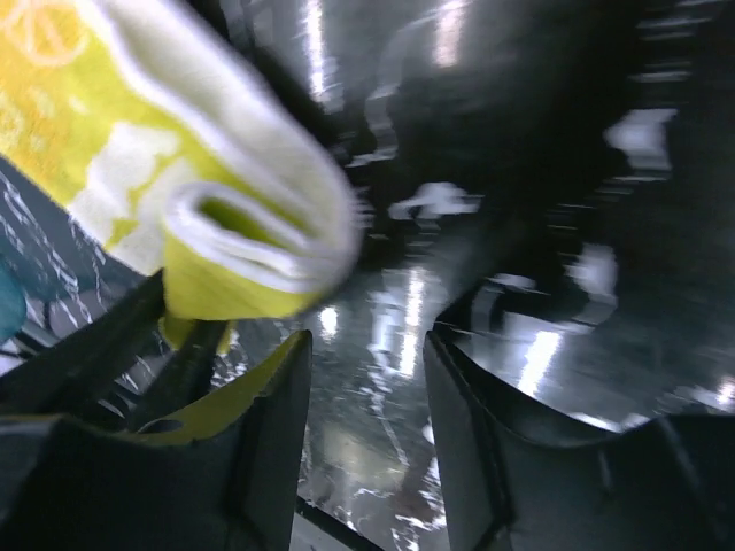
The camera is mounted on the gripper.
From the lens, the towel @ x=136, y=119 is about 5.3 inches away.
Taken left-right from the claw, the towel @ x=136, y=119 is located 2.7 inches to the left.
